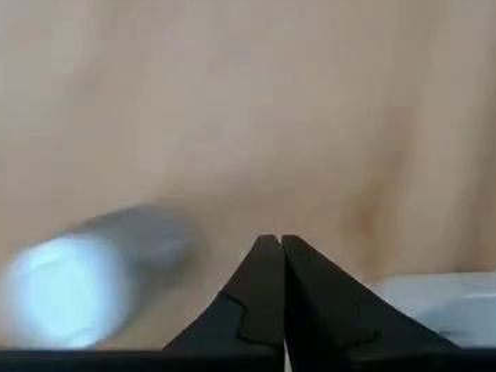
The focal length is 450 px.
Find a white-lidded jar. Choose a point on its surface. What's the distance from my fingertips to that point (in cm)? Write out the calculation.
Where the fingertips would meet: pixel (274, 261), depth ≈ 11.0 cm
White-lidded jar: pixel (79, 281), depth ≈ 17.0 cm
Forward = object depth - fingertip depth = 17.0 - 11.0 = 6.0 cm
Right of the fingertips ≈ -6.8 cm
Down from the fingertips ≈ 1.8 cm
Total distance = sqrt(forward^2 + right^2 + down^2) = sqrt(6.0^2 + (-6.8)^2 + 1.8^2) = 9.2 cm
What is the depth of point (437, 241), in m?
0.252
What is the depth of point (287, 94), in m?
0.260
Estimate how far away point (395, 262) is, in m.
0.255
